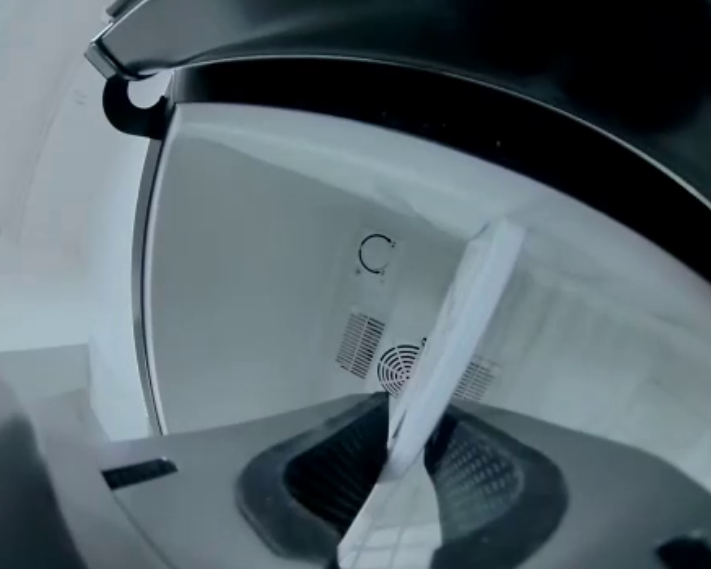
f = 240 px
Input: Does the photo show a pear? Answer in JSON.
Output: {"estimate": false}
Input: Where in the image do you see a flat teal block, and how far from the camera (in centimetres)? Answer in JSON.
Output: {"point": null, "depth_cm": null}
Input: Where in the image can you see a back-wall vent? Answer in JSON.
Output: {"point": [396, 360]}
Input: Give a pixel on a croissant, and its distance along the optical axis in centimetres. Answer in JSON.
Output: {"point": null, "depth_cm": null}
